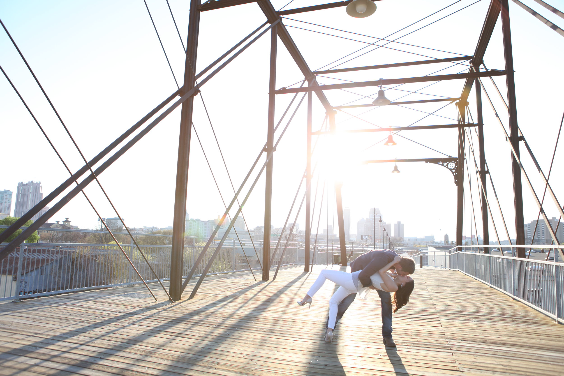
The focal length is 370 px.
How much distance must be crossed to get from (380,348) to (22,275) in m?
6.11

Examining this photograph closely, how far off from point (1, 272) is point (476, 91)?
14.8 m

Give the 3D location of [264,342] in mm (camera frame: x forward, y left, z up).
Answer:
(4070, 191, -1708)

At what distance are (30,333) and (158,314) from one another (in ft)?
5.21

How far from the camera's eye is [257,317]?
5.37 meters

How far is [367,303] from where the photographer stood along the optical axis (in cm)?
701

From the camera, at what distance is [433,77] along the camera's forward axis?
31.5 ft

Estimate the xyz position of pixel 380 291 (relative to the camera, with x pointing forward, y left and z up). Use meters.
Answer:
(4.35, -1.17, -1.23)

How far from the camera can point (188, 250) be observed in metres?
10.7

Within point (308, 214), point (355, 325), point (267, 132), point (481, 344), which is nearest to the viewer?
point (481, 344)

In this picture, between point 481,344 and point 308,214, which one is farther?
point 308,214

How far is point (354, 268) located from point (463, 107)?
13012 mm

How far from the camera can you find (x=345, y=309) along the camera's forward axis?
456 cm

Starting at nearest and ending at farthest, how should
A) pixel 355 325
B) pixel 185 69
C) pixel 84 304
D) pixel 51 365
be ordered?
pixel 51 365 < pixel 355 325 < pixel 84 304 < pixel 185 69

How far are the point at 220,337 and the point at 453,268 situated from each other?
1601cm

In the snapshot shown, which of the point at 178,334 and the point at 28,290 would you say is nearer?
the point at 178,334

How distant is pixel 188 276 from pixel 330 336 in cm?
351

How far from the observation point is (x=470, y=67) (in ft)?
38.8

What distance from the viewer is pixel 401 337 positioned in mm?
4480

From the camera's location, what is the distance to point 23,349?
3.55m

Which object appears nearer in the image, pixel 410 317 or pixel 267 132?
pixel 410 317

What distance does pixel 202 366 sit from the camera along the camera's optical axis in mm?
3234

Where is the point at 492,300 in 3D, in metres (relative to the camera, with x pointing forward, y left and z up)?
(7.51, -4.30, -2.30)
